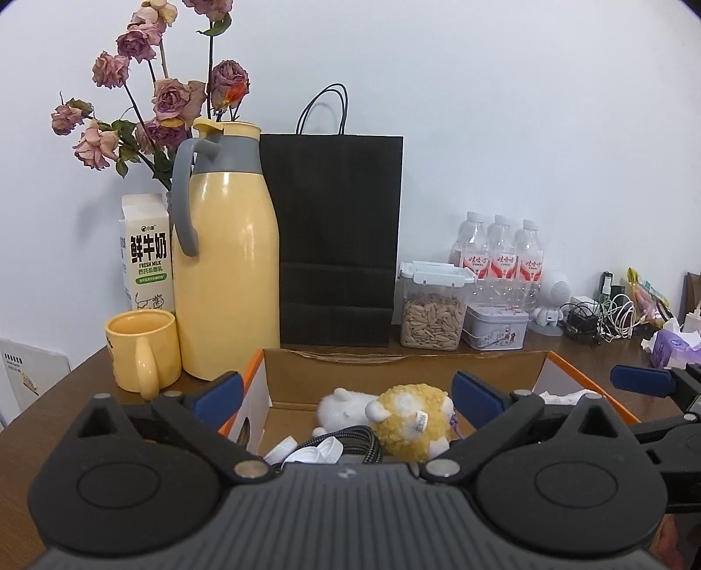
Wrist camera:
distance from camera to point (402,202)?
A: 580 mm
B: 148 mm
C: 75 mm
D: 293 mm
A
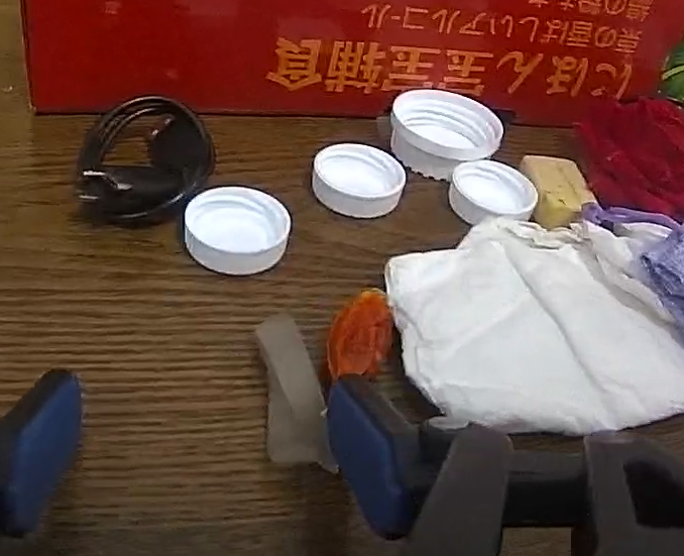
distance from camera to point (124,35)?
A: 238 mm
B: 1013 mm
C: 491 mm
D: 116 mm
A
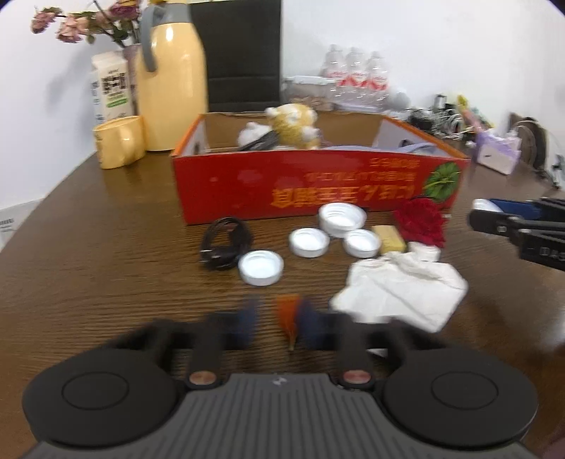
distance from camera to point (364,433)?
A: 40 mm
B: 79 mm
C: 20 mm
A
